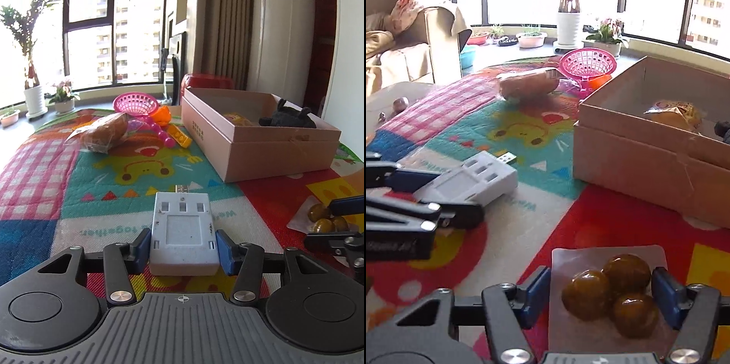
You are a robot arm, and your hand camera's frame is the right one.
Check if the point at column 635, row 79 is closer to camera than the open cardboard box at column 692, row 182.
Answer: no
Check if the point at column 501, row 207 is closer to camera than the point at column 632, row 42.
Answer: yes
Check if the point at column 710, row 70 is closer to camera than the wrapped snack at column 677, row 114.
Answer: no
Check if the point at column 689, row 6 is closer to camera than the point at column 584, row 195.
Answer: no
I need the actual distance from the point at column 632, row 42 to the point at column 635, row 79, not the on-screen one. Answer in meters.
Answer: 2.743 metres
Next, the distance between the open cardboard box at column 692, row 182 and the wrapped snack at column 677, row 114. Answer in meters.
Answer: 0.091 metres
0.4 metres — is the point at column 582, row 129 closer than that to the camera?
Answer: yes
How far from the point at column 689, row 6 is the point at column 501, row 207, in meters?
Answer: 2.899 metres
